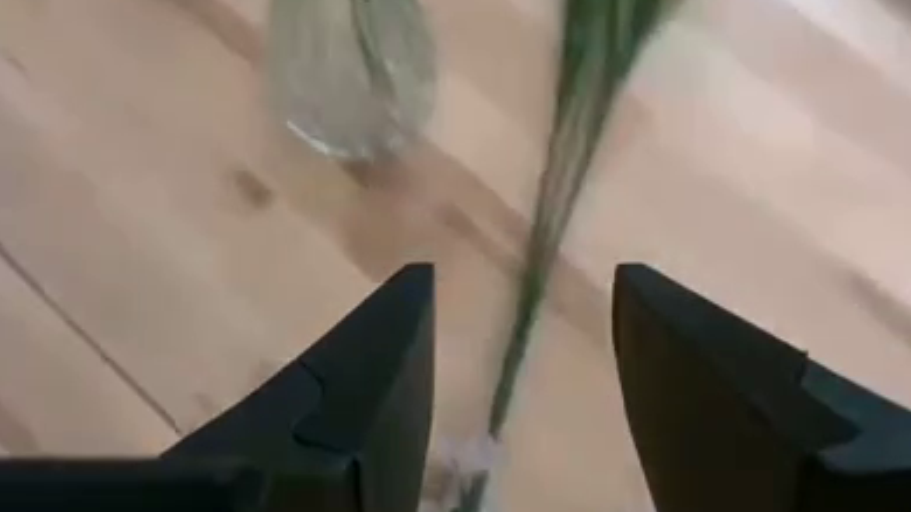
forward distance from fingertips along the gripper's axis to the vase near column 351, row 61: 9.3 in
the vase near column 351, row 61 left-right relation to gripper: left
